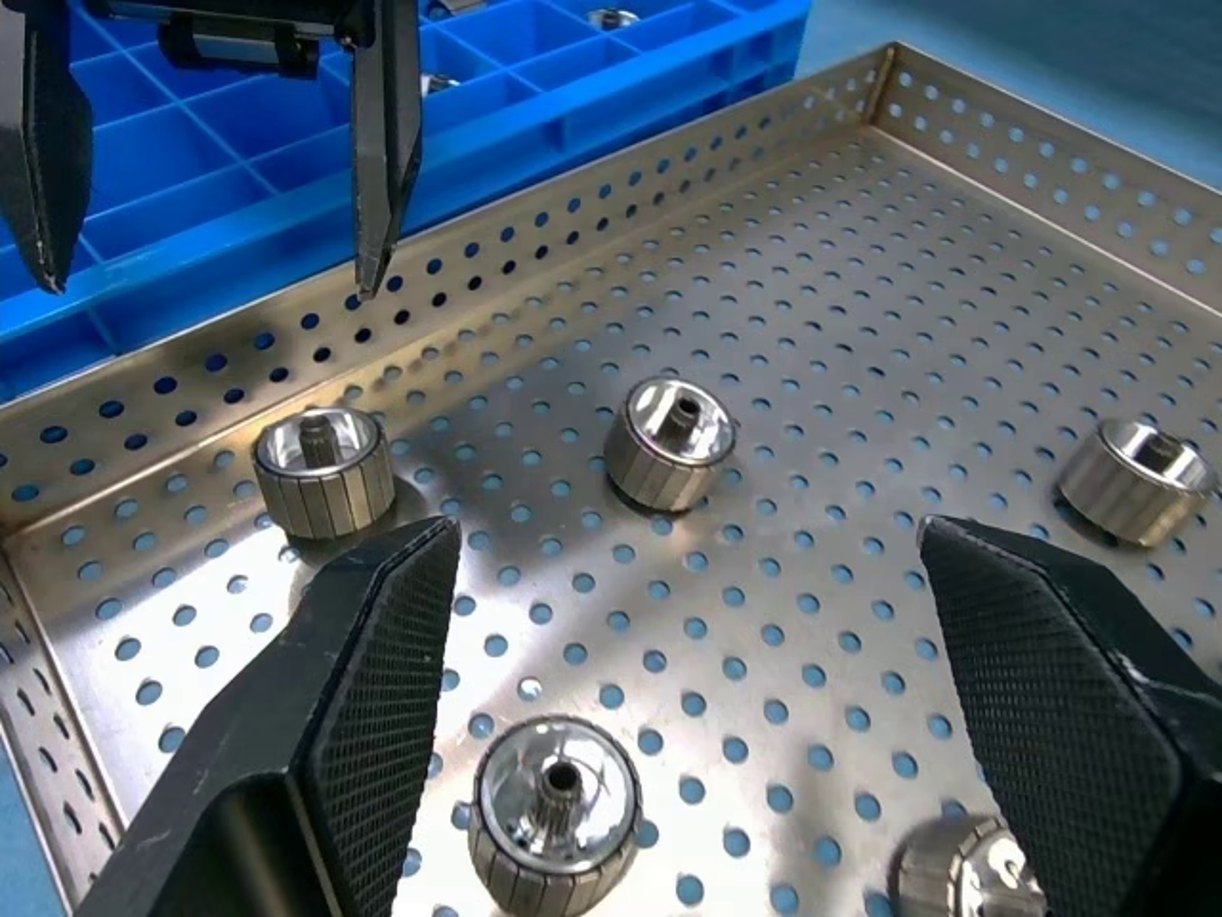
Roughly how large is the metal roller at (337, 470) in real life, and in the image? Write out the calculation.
Real size: about 3.2 cm
Edges: (260, 484), (388, 462)
Size in the image = sqrt((388 - 260)^2 + (484 - 462)^2) = 130 px
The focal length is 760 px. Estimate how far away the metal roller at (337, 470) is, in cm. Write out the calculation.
Distance from the camera = focal length * real size / size in the image = 760 * 3.2 / 130 = 18.7 cm
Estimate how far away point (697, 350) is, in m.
0.268
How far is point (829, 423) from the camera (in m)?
0.251
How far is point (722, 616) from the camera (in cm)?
20.5
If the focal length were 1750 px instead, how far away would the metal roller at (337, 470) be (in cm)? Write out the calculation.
Distance from the camera = focal length * real size / size in the image = 1750 * 3.2 / 130 = 43.1 cm
